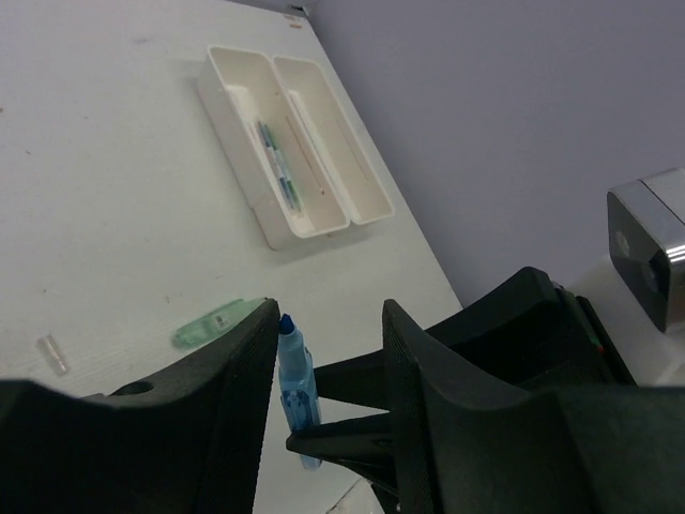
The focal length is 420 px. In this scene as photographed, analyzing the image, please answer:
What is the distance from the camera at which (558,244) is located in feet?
2.119

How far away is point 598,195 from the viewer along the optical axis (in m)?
0.595

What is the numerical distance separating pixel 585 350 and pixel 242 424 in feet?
0.411

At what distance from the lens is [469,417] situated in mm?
43

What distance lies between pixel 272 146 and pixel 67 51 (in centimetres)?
24.7

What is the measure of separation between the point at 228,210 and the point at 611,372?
437 mm

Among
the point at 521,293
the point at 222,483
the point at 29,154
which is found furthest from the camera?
the point at 29,154

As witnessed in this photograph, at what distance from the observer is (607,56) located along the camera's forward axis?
21.56 inches

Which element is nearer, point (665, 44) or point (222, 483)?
point (222, 483)

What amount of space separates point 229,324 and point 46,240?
0.591ft

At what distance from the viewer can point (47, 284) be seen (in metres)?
0.354

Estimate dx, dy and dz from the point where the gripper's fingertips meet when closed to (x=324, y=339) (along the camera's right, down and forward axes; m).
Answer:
(-0.022, 0.073, 0.365)

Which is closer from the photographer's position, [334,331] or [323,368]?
[323,368]

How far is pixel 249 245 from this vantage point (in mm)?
500

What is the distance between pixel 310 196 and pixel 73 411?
1.765ft

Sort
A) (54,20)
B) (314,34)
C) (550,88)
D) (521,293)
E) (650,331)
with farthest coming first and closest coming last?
(314,34), (550,88), (54,20), (521,293), (650,331)

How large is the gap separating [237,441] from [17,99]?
1.551 ft

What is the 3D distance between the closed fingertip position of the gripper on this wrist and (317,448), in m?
0.062

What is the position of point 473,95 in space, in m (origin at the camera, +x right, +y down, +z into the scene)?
(0.202, -0.266, 0.672)

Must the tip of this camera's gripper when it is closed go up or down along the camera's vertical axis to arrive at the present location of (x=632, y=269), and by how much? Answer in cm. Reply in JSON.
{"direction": "up", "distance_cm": 2.1}

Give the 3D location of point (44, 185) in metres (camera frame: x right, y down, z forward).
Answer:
(-0.283, -0.069, 0.382)

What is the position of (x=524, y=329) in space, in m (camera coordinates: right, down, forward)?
(0.072, 0.028, 0.171)

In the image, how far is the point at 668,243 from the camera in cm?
12.1

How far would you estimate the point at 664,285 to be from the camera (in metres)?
0.127

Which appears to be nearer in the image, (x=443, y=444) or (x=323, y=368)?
(x=443, y=444)

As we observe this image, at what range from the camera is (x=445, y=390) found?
72 mm

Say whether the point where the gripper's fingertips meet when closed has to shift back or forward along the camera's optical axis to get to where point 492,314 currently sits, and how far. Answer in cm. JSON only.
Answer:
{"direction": "forward", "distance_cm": 2.8}
